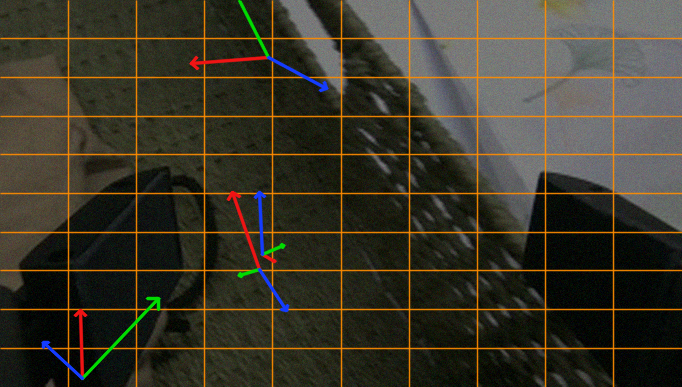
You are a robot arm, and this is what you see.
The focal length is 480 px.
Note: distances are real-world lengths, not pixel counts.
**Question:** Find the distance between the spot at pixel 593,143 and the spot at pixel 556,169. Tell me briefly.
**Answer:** Straight line: 3.7 cm.

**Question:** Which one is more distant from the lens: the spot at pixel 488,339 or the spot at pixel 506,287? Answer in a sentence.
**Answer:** The spot at pixel 488,339, it's more distant.

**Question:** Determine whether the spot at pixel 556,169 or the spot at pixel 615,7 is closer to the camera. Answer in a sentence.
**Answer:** The spot at pixel 556,169 is in front.

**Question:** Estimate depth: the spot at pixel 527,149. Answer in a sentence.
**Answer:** Its depth is about 29.6 cm.

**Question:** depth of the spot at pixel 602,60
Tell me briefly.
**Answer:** Around 34.1 cm.

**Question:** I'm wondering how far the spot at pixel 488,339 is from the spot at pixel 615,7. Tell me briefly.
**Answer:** 31.0 cm or so.

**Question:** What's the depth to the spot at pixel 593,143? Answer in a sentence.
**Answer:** I'd estimate 30.8 cm.

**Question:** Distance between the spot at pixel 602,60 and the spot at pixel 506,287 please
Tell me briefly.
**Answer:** approx 26.2 cm

